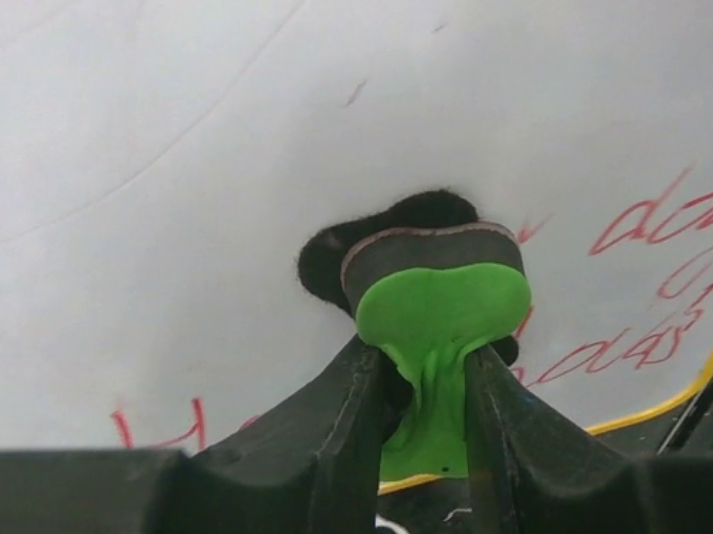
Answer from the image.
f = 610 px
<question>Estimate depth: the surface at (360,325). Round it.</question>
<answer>12 cm</answer>
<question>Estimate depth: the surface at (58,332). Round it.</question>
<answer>13 cm</answer>
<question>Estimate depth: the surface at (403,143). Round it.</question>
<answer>11 cm</answer>
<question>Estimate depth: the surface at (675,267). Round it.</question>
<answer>16 cm</answer>
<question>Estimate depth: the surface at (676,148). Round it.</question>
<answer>12 cm</answer>
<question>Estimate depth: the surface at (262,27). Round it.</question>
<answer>9 cm</answer>
